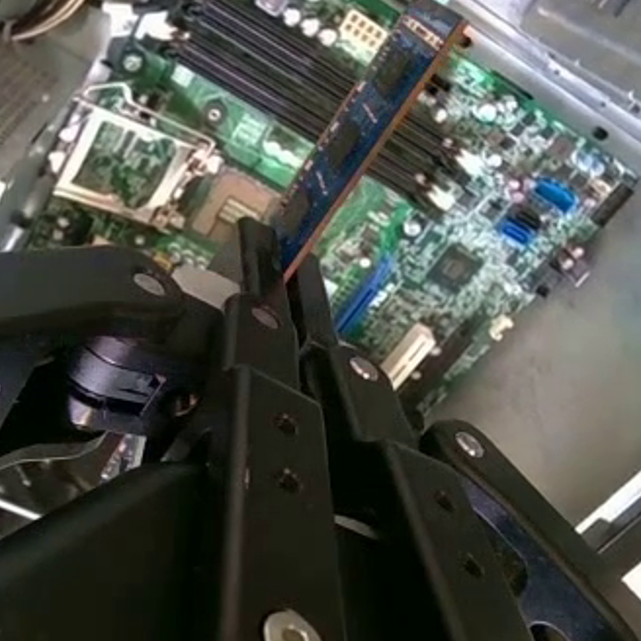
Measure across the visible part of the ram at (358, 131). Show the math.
Physical span ≈ 5.4 cm
Endpoints: (281, 245), (443, 8)
Span in the image = sqrt((443 - 281)^2 + (245 - 8)^2) = 287 px
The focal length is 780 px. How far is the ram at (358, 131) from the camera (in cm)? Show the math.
Depth = focal length * physical span / span in the image = 780 * 5.4 / 287 = 14.7 cm
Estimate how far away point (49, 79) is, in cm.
31.6
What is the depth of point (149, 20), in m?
0.33
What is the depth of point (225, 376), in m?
0.10
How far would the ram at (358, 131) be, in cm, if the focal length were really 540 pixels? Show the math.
Depth = focal length * physical span / span in the image = 540 * 5.4 / 287 = 10.2 cm
